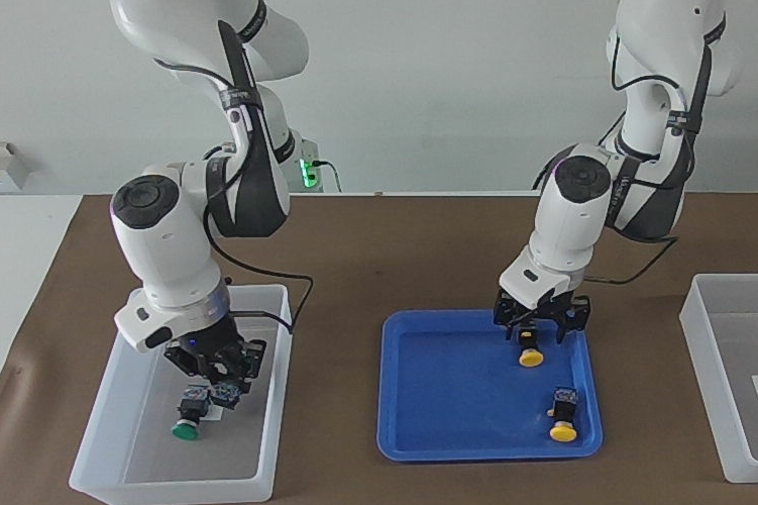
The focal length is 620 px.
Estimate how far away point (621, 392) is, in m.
0.991
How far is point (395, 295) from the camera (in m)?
1.098
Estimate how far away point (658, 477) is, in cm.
90.9
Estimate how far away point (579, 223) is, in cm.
76.1
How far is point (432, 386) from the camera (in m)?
0.989
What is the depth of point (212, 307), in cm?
75.0
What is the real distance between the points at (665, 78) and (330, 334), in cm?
64.0
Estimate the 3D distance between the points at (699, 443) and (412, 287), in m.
0.539
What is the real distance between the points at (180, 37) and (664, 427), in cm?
84.2
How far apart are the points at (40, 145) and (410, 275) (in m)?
1.441
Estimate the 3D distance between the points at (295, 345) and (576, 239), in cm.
51.1
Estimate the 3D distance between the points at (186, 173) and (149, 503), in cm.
46.1
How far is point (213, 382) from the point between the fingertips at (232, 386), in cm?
3.3
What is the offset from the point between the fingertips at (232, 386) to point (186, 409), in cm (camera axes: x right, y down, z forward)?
-7.3, 3.6, 0.9
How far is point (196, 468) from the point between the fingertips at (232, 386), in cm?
12.6
